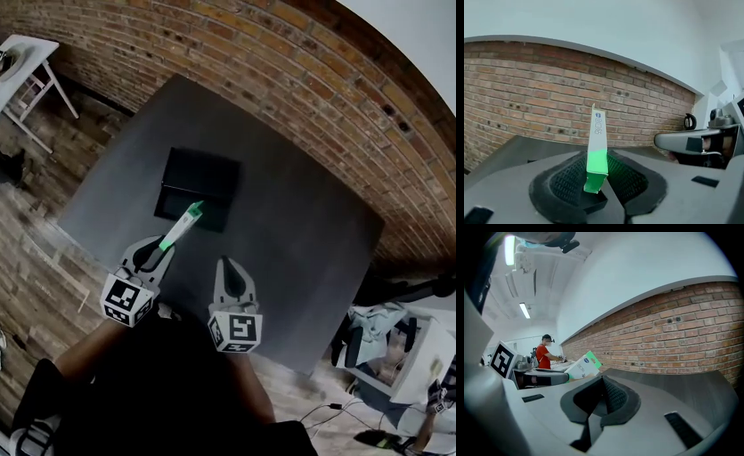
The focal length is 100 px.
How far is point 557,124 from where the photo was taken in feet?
2.197

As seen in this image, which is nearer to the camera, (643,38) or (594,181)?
(594,181)

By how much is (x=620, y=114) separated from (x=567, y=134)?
1.423ft

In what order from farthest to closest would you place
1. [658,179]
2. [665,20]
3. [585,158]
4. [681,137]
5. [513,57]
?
[665,20] → [513,57] → [681,137] → [585,158] → [658,179]

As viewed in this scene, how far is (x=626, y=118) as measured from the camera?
0.821 m

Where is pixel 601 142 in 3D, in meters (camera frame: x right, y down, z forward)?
(-0.003, 0.040, 0.125)

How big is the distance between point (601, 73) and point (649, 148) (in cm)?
80.3

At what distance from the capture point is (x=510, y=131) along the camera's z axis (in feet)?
1.858

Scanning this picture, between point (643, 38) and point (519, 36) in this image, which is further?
point (643, 38)

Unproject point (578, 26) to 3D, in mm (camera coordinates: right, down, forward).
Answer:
(-147, -516, 467)

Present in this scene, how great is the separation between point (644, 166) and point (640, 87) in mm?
827

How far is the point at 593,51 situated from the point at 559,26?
265 millimetres

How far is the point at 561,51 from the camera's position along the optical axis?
0.586 metres

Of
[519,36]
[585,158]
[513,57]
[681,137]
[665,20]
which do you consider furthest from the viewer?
[665,20]

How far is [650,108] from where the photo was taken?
88.0cm

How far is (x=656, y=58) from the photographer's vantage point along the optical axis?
2.162 feet

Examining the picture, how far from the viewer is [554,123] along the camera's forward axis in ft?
2.171

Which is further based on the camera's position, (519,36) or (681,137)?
(519,36)

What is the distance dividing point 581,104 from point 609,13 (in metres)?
0.683

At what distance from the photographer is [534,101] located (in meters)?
0.594

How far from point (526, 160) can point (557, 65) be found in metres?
0.615

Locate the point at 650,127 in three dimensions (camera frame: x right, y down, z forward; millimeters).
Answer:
(436, 155, 914)

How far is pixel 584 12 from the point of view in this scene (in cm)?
45.5
